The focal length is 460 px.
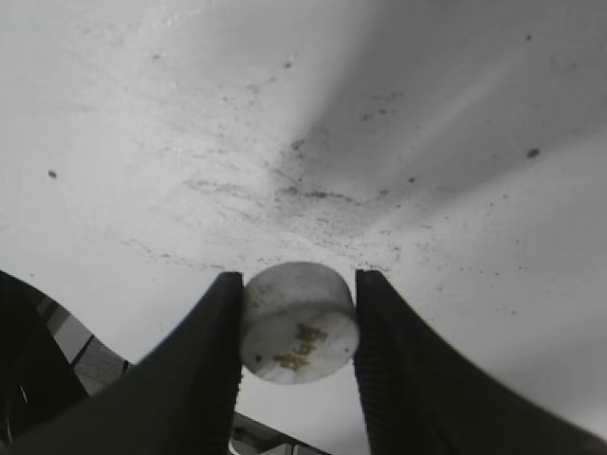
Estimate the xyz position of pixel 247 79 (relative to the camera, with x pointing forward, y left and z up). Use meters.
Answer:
(0.115, 0.014, 0.032)

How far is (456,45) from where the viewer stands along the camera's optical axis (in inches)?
3.99

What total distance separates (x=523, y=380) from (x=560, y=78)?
0.122m

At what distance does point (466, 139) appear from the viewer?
0.116 metres

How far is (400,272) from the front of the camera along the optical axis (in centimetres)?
15.0

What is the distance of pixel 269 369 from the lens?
0.106m

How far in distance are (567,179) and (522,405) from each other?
7.2 cm

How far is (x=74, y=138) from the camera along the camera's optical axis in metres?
0.137

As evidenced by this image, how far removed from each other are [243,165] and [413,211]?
0.050m

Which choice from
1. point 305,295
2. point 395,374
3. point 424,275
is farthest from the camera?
point 424,275

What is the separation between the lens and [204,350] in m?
0.081

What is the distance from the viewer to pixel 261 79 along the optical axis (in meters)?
0.114

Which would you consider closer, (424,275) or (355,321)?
(355,321)

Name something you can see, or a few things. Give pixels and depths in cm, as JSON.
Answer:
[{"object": "white-grey cap", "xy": [299, 327], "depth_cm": 10.3}]

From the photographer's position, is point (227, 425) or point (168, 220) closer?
point (227, 425)

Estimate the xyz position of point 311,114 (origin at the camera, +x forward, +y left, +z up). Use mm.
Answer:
(118, -1, 24)

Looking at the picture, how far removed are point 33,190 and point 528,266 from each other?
158 mm

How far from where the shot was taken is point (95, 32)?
11.4cm
